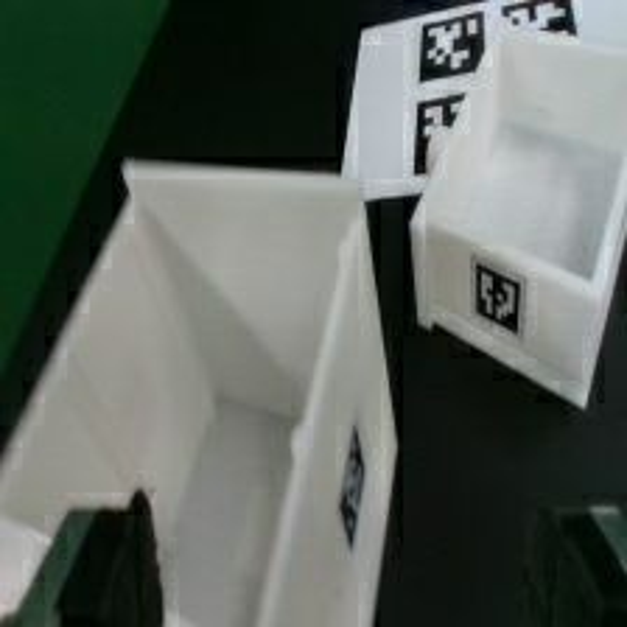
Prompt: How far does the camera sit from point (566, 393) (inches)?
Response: 8.2 in.

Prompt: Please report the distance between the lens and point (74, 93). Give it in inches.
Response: 16.0 in.

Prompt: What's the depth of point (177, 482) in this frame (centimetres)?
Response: 23.9 cm.

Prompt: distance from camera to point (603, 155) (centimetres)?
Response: 25.5 cm.

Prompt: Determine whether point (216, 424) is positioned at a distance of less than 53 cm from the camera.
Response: Yes.

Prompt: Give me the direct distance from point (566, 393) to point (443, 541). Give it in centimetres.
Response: 7.1 cm.

